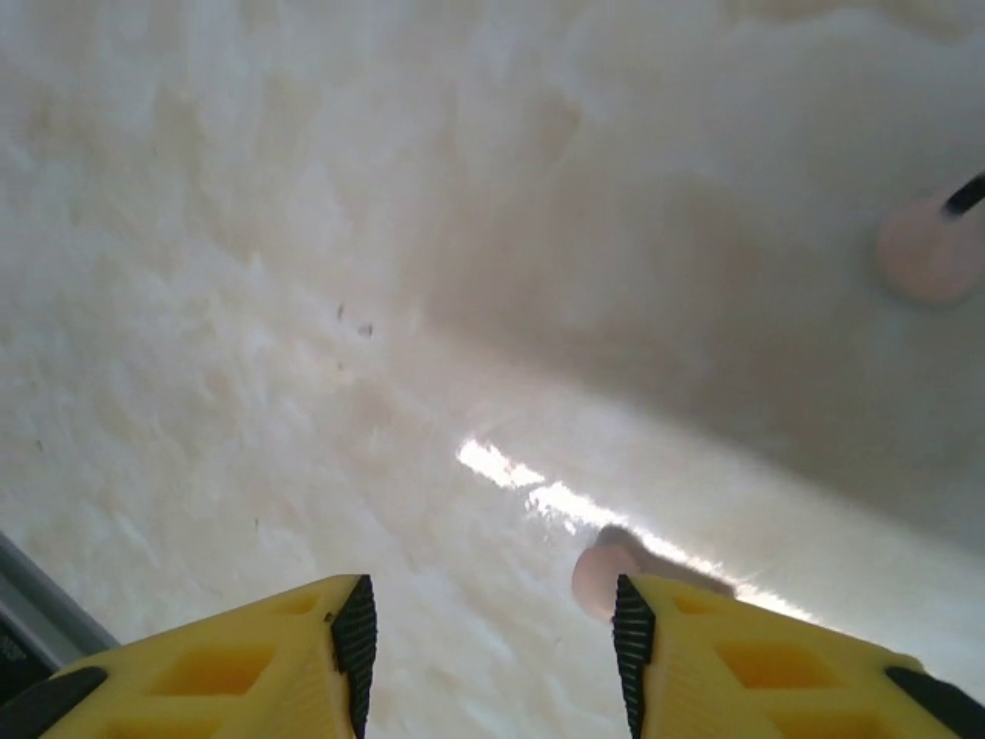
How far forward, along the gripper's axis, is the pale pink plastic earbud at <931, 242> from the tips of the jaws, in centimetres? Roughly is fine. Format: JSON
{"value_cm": 3}

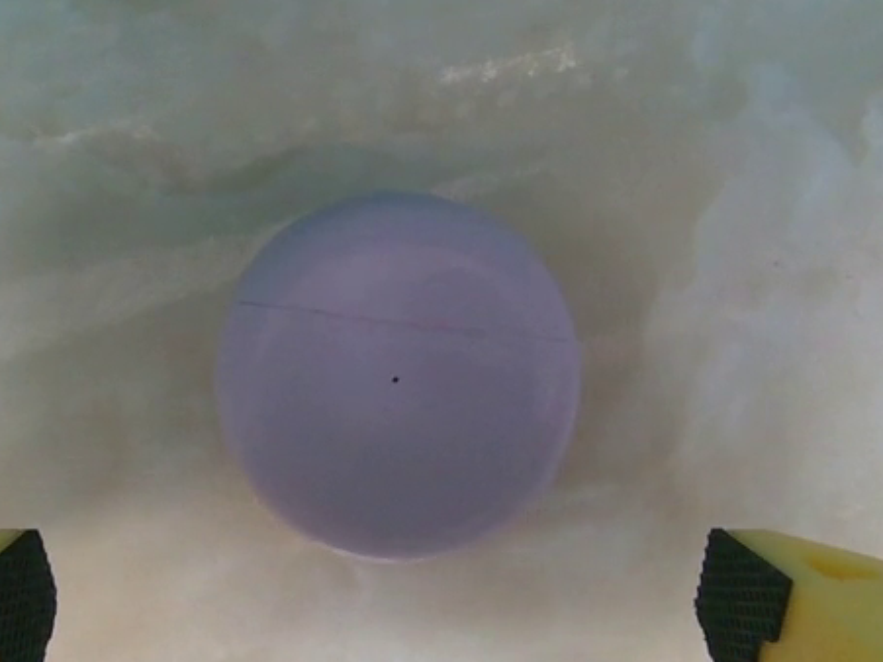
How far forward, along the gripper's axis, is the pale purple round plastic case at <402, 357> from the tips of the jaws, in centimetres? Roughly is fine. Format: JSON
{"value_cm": 2}

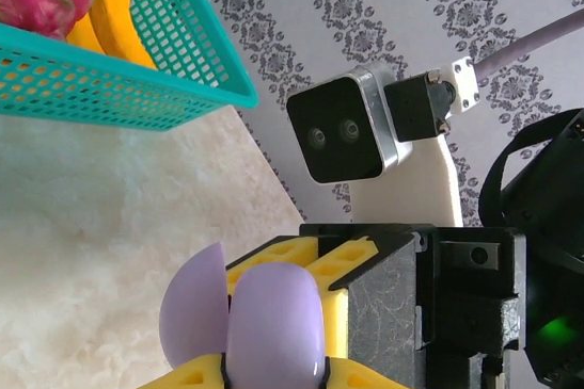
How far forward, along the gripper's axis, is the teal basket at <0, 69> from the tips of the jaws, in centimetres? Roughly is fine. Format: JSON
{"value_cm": 19}

